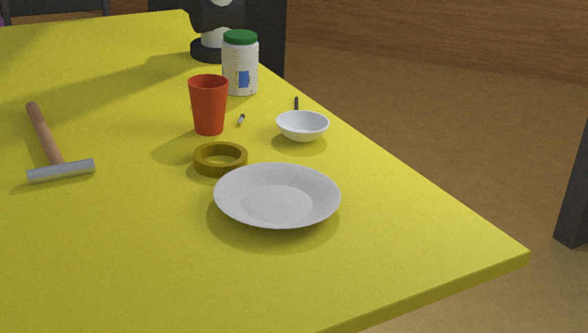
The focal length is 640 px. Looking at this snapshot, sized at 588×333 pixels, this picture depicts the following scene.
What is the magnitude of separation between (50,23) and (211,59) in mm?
575

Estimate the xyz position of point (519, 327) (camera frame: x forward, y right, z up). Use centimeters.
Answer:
(183.1, 64.3, -45.9)

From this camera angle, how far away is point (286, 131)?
1256 millimetres

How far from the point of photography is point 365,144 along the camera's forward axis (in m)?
1.289

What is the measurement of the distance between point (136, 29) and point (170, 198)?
95.1 cm

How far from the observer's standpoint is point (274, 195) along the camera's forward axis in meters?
1.094

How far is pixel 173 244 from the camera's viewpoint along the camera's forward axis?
96.4 cm

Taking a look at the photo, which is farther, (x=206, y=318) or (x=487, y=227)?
(x=487, y=227)

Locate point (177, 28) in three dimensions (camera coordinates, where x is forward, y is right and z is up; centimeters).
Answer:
(190.6, -34.5, 41.0)

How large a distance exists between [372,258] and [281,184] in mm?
242

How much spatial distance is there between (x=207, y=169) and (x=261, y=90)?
42.4cm

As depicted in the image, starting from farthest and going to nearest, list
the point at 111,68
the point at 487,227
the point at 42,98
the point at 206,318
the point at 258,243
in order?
the point at 111,68, the point at 42,98, the point at 487,227, the point at 258,243, the point at 206,318

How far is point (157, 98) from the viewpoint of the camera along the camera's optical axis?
144.3cm

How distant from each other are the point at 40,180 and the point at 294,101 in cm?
59.6

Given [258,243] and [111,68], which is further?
[111,68]

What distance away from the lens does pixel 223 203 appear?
1.037 m

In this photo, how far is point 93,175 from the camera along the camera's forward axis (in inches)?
44.48

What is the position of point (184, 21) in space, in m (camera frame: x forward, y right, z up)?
(1.971, -0.337, 0.446)

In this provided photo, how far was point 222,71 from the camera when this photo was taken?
145.9cm

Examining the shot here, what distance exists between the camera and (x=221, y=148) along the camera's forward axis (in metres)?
1.212

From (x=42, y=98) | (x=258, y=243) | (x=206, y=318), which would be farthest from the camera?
(x=42, y=98)

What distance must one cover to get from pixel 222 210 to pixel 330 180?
206 millimetres

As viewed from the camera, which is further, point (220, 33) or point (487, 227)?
point (220, 33)
